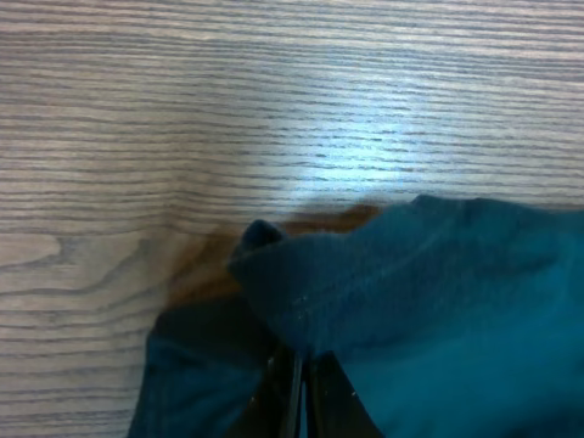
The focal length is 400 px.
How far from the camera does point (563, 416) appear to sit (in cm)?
19.1

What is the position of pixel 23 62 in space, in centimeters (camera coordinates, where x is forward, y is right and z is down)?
(17.3, -11.5, -6.7)

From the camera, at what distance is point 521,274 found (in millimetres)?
180

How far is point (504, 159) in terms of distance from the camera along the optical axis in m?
0.187

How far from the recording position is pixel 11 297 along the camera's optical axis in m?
0.179

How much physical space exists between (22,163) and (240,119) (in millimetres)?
97

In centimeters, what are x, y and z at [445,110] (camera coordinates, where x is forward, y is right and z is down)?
(18.4, 7.3, -5.1)

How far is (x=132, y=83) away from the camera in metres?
0.176

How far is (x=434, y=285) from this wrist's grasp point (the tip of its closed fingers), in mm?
103

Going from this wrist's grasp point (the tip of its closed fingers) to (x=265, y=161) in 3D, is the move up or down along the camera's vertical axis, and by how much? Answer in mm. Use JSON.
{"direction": "up", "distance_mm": 60}

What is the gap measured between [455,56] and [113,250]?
0.594 feet

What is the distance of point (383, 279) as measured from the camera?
0.174 meters

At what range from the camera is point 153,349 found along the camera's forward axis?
0.182 metres

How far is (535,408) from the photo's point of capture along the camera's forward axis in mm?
191

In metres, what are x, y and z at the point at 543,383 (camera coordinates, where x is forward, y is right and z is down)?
(0.190, 0.125, 0.082)

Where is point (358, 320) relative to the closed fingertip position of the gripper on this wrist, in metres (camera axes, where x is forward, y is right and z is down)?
(0.080, 0.027, 0.011)

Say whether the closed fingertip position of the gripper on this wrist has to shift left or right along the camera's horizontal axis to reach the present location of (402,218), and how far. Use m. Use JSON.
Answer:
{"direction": "right", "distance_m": 0.048}

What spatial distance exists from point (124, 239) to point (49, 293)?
0.137ft

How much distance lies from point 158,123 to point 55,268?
80 millimetres

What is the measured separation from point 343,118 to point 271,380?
5.37 inches

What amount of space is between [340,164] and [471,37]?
0.087 metres

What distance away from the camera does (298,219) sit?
184 millimetres
